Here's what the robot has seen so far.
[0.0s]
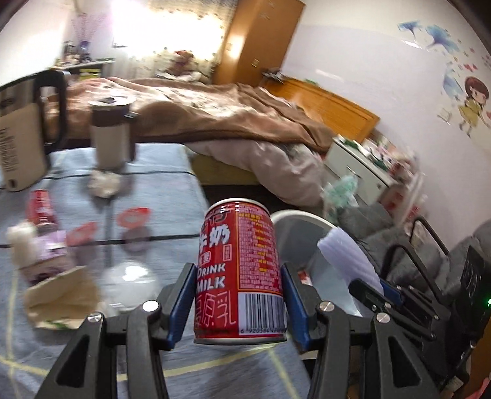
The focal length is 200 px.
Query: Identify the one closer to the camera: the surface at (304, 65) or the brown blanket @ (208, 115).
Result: The brown blanket @ (208, 115).
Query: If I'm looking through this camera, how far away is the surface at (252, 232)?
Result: 11.0cm.
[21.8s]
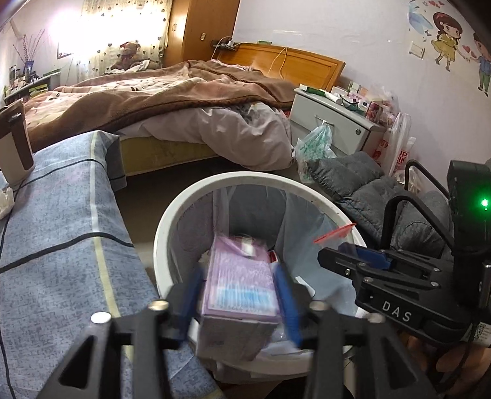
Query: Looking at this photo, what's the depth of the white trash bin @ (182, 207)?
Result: 20.0cm.
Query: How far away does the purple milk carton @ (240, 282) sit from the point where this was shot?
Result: 9.0cm.
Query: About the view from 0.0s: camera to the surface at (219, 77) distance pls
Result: 225.3cm.
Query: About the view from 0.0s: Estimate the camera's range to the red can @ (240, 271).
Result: 9.4cm.
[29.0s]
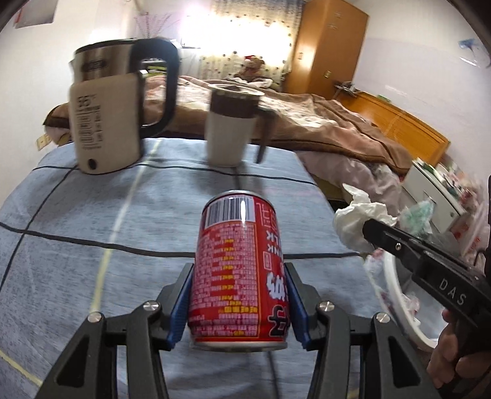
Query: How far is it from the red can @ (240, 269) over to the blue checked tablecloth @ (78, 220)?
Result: 23.0cm.
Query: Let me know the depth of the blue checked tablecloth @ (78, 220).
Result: 18.5cm.
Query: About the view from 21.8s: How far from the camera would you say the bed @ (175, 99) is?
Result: 61.8cm.
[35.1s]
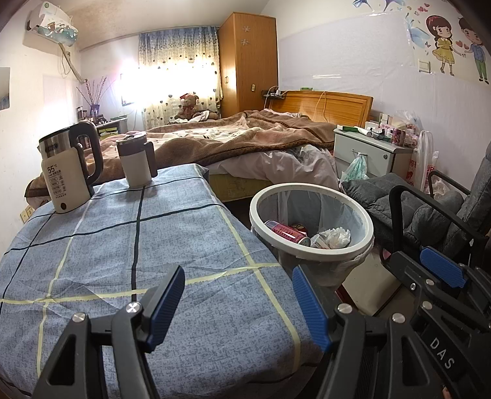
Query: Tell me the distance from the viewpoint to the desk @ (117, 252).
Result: 25.8cm.
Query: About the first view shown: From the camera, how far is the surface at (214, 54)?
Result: 221.9cm.
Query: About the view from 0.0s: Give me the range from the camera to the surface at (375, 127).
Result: 115.5cm.
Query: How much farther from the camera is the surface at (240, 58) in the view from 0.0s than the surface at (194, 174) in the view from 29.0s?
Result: 151.2cm.
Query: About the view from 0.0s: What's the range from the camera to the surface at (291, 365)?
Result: 16.5cm.
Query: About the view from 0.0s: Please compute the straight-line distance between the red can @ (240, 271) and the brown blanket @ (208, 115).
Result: 83.3cm.
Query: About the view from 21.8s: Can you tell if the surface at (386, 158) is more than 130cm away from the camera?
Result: No.
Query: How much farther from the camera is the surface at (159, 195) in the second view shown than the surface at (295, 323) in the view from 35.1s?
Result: 60.8cm.
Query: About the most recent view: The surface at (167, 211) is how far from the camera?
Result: 36.2cm.
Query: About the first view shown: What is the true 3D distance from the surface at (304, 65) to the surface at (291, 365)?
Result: 230.3cm.
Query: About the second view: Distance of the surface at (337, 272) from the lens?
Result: 14.1cm.
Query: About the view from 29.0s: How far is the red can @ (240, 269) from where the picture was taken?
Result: 8.5cm.
